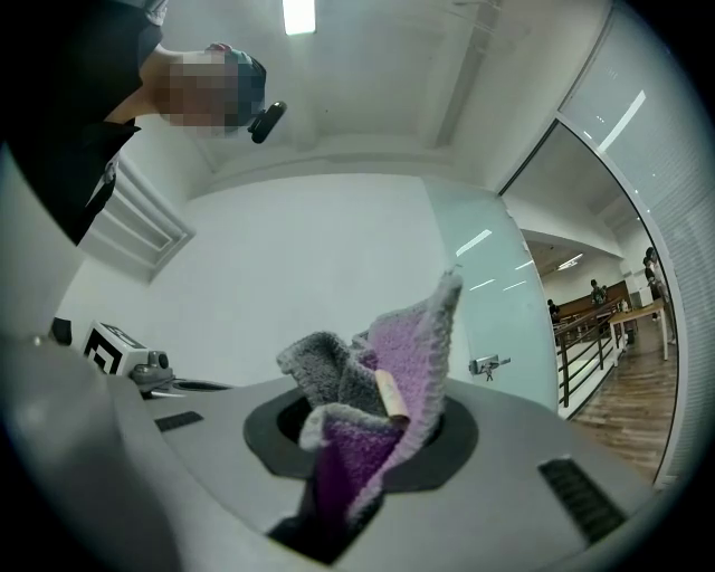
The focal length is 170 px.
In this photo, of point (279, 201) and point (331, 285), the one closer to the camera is point (331, 285).
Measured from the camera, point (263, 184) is 1.147m away.
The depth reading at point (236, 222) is 1.036m.
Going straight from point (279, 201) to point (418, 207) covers 1.018m.
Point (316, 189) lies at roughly 1.141m from the camera.
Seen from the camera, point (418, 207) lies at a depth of 1.147m.
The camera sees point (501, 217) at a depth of 1.145m.
